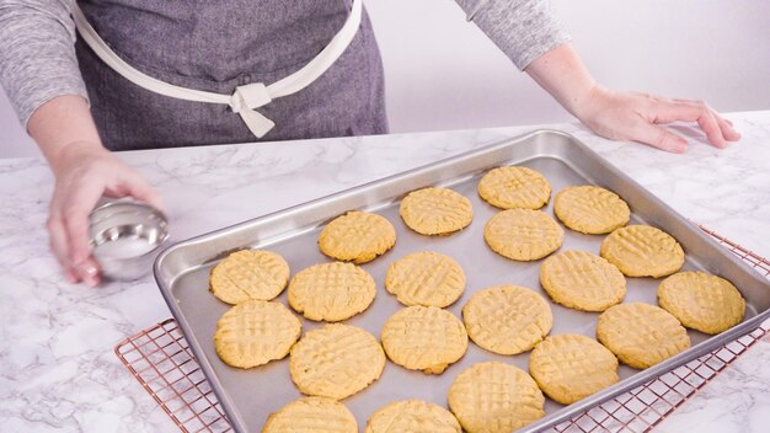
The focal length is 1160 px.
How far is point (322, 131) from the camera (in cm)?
131.3
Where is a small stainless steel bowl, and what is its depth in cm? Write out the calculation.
Location: (127, 238)
Opposite edges: (116, 278), (137, 202)
Size in the image = √((137 − 116)² + (278 − 202)²) = 79 px
Real size ≈ 7.2 cm
Distance = focal length × real size / size in the image = 1160 × 7.2 / 79 = 105.7 cm
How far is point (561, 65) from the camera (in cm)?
123.5
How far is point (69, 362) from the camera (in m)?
0.99
